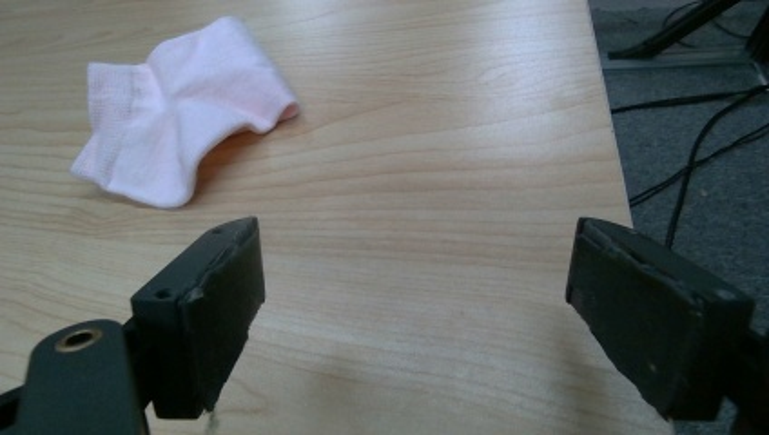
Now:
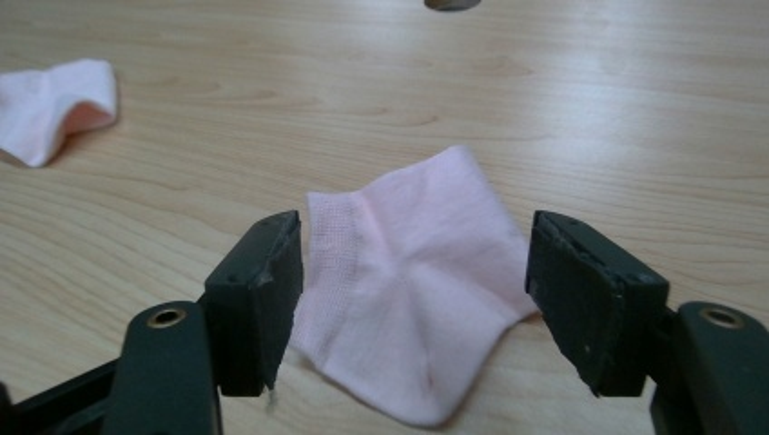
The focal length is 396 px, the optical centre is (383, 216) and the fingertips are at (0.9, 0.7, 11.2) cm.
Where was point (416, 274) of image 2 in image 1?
[181, 106]
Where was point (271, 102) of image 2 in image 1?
[107, 38]
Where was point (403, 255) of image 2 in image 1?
[171, 94]
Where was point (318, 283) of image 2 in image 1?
[99, 127]
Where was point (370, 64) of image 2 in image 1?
out of view
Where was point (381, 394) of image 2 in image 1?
[152, 194]
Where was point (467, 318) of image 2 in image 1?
[220, 130]
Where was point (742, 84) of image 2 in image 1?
out of view
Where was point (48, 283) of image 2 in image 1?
out of view
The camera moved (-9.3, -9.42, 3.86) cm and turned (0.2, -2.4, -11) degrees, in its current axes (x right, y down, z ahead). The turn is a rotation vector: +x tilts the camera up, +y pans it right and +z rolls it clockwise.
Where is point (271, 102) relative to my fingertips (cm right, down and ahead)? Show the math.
In image 1: (107, 38)
Lens distortion: small
Without the rotation = (107, 38) rotated by (-0.2, 2.4, 11) degrees = (169, -2)
Parallax in y = -2 − 102 = -104 px
Pixels from centre = -2 − 216 = -218 px
Depth = (focal length × move down − pixels from centre × move ahead) ÷ parallax = (396 × (-9.42) − (-218) × 3.86) ÷ (-104) = (-3730.32 − (-841.48)) ÷ (-104) = -2888.84 ÷ (-104) = 27.8 cm
Right of the camera ≈ -8.0 cm
Down from the camera ≈ -8.1 cm
Offset = (right, down, depth) − fingertips = (-8.0, -8.1, 27.8) − (0.9, 0.7, 11.2) = (-8.9, -8.8, 16.6) cm
If I closed now, would that point be between the fingertips? no
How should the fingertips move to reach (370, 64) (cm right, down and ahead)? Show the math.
In image 1: out of view, so can't triangulate
Depth ≈ 28.6 cm
Right of the camera = (x − centre x) × depth ÷ focal length = (370 − 383) × 28.6 ÷ 396 = -0.9 cm
Down from the camera = (y − centre y) × depth ÷ focal length = (64 − 216) × 28.6 ÷ 396 = -11.0 cm
Offset = (right, down, depth) − fingertips = (-0.9, -11.0, 28.6) − (0.9, 0.7, 11.2) = (-1.8, -11.7, 17.4) cm
If I closed now, would that point be between the fingertips? no
